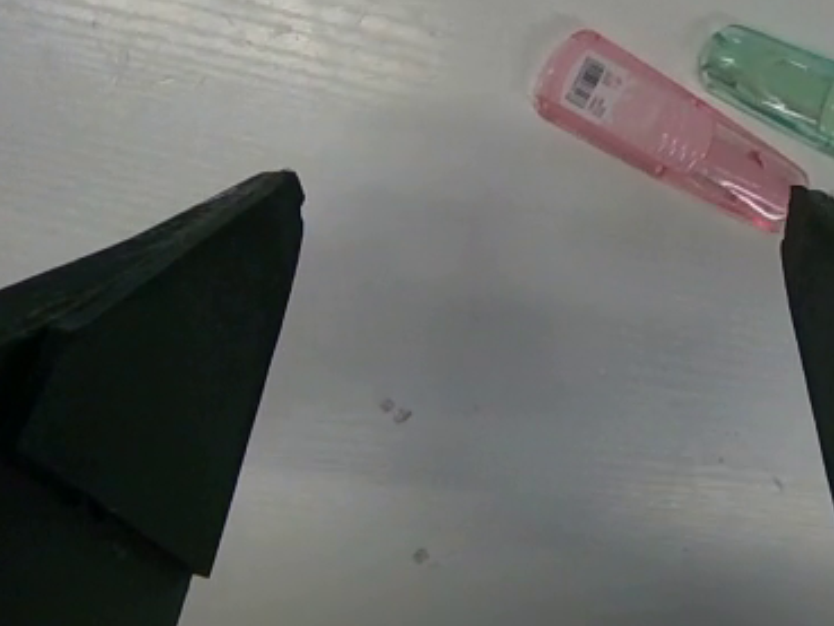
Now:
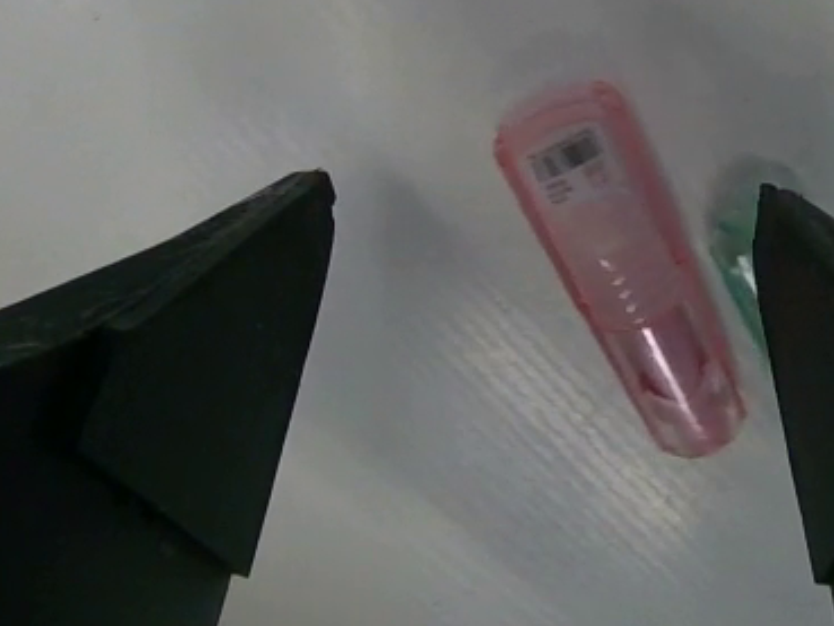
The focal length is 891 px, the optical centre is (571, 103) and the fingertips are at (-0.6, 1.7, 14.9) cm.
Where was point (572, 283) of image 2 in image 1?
[645, 159]
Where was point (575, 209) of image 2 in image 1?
[614, 109]
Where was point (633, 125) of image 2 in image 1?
[611, 42]
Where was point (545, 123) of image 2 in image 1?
[562, 71]
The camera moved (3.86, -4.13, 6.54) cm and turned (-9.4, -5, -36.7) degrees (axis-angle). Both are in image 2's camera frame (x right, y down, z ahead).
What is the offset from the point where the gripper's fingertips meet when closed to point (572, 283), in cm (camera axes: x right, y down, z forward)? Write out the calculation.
Match in image 1: (645, 159)
Lens distortion: small
Without the rotation = (645, 159) rotated by (9.4, 5, 36.7) degrees = (716, 80)
Shift in y = 80 − 283 = -203 px
Pixels from centre = 80 − 103 = -23 px
Depth = (focal length × move down − pixels from centre × move ahead) ÷ shift = (891 × (-4.13) − (-23) × 6.54) ÷ (-203) = (-3679.83 − (-150.42)) ÷ (-203) = -3529.41 ÷ (-203) = 17.4 cm
Right of the camera = (x − centre x) × depth ÷ focal length = (572 − 571) × 17.4 ÷ 891 = 0.0 cm
Down from the camera = (y − centre y) × depth ÷ focal length = (283 − 103) × 17.4 ÷ 891 = 3.5 cm
Offset = (right, down, depth) − fingertips = (0.0, 3.5, 17.4) − (-0.6, 1.7, 14.9) = (0.6, 1.8, 2.5) cm
Between the fingers? no
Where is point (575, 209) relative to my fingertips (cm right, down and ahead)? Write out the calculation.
Match in image 1: (614, 109)
Lens distortion: small
Without the rotation = (614, 109) rotated by (9.4, 5, 36.7) degrees = (722, 21)
Shift in y = 21 − 209 = -188 px
Pixels from centre = 21 − 103 = -82 px
Depth = (focal length × move down − pixels from centre × move ahead) ÷ shift = (891 × (-4.13) − (-82) × 6.54) ÷ (-188) = (-3679.83 − (-536.28)) ÷ (-188) = -3143.55 ÷ (-188) = 16.7 cm
Right of the camera = (x − centre x) × depth ÷ focal length = (575 − 571) × 16.7 ÷ 891 = 0.1 cm
Down from the camera = (y − centre y) × depth ÷ focal length = (209 − 103) × 16.7 ÷ 891 = 2.0 cm
Offset = (right, down, depth) − fingertips = (0.1, 2.0, 16.7) − (-0.6, 1.7, 14.9) = (0.7, 0.3, 1.8) cm
Between the fingers? maybe
